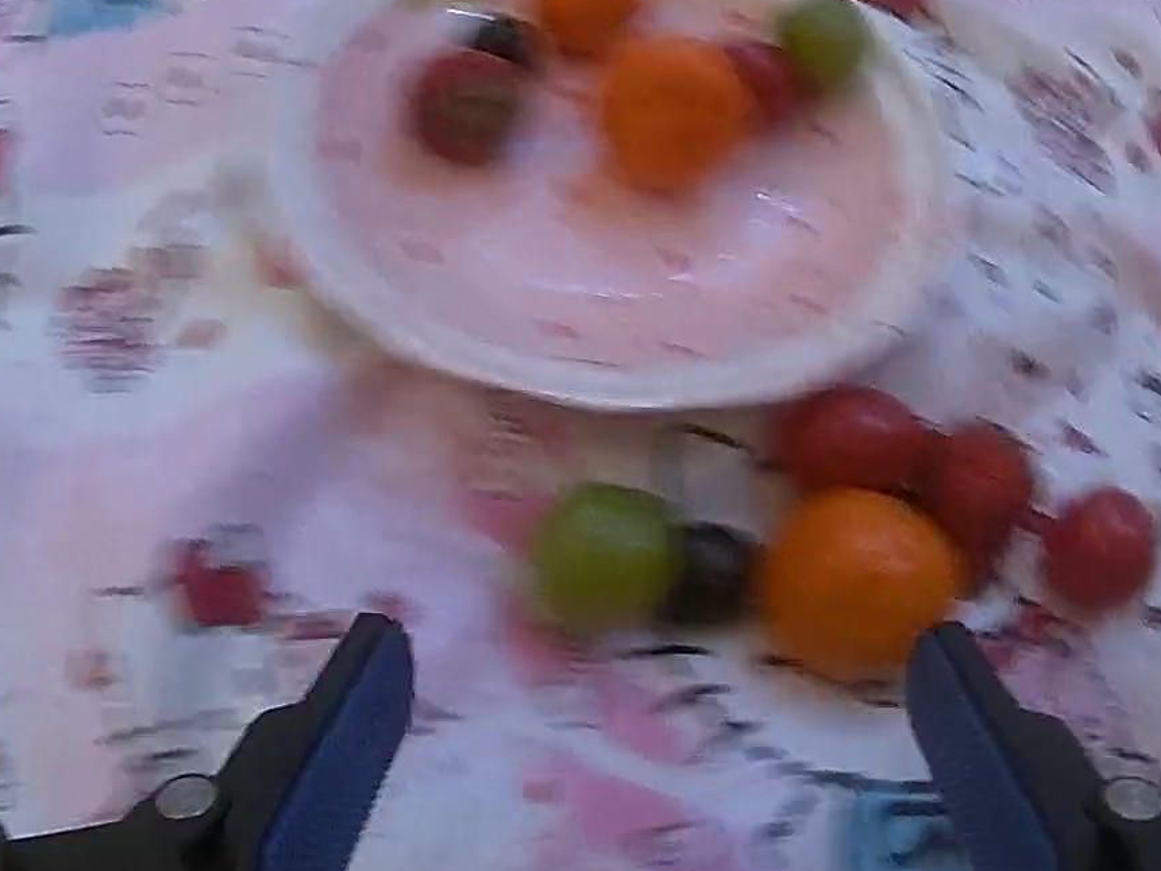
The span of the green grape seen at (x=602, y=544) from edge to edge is 3.0 centimetres.
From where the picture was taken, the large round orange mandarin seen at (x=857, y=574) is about 16.3 centimetres away.
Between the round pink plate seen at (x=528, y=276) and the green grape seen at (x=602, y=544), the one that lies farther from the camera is the round pink plate.
